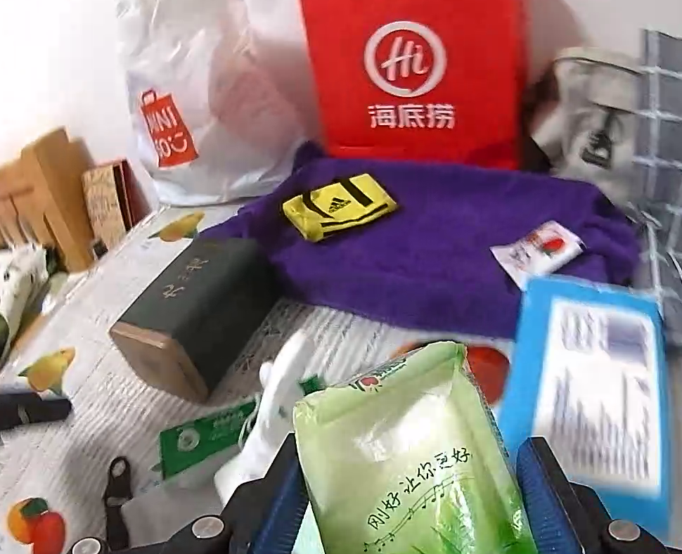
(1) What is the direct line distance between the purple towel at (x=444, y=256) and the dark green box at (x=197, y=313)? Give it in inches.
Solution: About 8.2 in
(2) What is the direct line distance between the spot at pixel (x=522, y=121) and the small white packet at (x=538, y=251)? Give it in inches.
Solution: About 7.1 in
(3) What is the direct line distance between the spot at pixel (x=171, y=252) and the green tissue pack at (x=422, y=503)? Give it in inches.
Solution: About 18.4 in
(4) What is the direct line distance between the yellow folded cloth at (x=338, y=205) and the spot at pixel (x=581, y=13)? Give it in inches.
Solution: About 14.7 in
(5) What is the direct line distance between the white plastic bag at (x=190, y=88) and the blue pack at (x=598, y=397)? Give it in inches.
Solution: About 18.6 in
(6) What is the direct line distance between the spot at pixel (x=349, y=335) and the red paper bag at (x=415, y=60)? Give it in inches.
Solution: About 11.3 in
